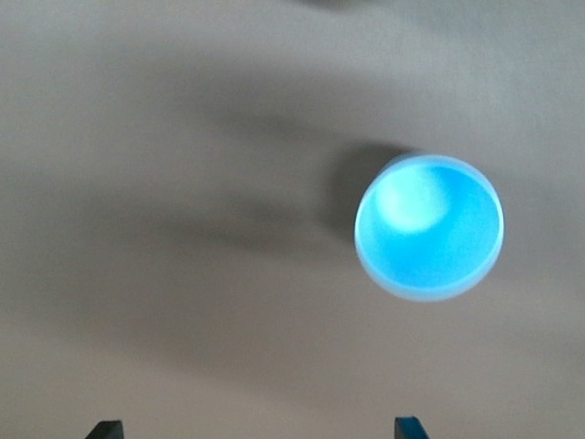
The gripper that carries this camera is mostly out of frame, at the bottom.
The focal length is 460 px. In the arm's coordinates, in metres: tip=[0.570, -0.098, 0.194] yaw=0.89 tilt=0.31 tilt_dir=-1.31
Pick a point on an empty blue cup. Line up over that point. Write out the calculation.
Empty blue cup: pixel (430, 224)
Going straight down, the gripper lands at: (321, 244)
Gap right in the picture ≈ 0.077 m
Gap up in the picture ≈ 0.020 m
Picture right, in the arm's axes = (cos(yaw), sin(yaw)) = (cos(0.89), sin(0.89)) = (0.629, 0.777)
Picture up, in the arm's axes = (-sin(yaw), cos(yaw)) = (-0.777, 0.629)
Move = gap right × picture right + gap up × picture up = 0.077 × (0.629, 0.777) + 0.020 × (-0.777, 0.629) = (0.033, 0.072) m
New position = tip + move = (0.570, -0.098) + (0.033, 0.072) = (0.603, -0.026) m
Distance to move = √(0.033² + 0.072²) = 0.079 m
Already lined up (within 0.02 m)? 0.079 ≥ 0.02, so no
